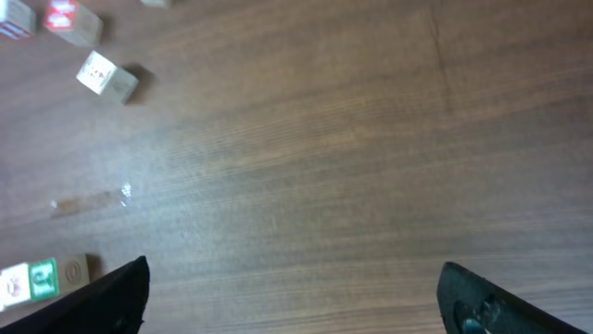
The gripper's vertical error to the cream cube at <17, 15>, expressed in its own frame, is 85 mm up.
The remaining forward travel before the fingers are even with the cream cube at <17, 15> is 285 mm.
Compared with the fingertips, the cream cube at <17, 15> sits off to the side by 299 mm to the left.
